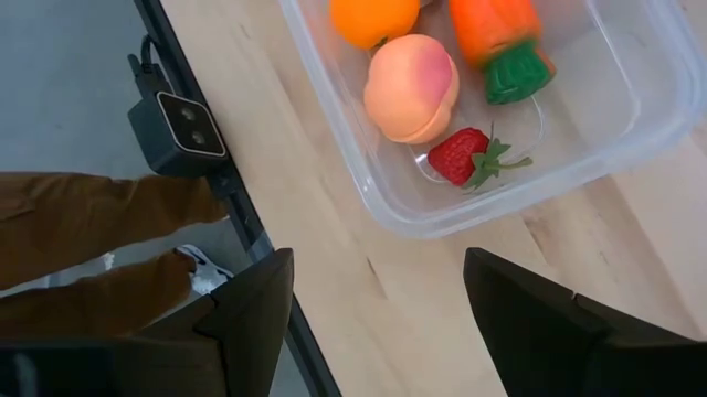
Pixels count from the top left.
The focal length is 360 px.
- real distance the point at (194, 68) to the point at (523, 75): 23 cm
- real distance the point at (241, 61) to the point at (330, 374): 23 cm
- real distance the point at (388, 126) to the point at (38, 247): 93 cm
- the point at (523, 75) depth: 18 cm
